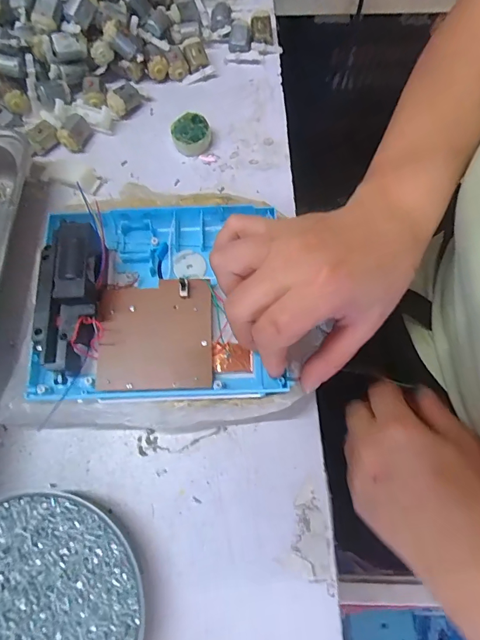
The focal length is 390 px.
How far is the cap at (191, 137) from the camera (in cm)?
33.5
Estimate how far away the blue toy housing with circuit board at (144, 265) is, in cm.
25.0
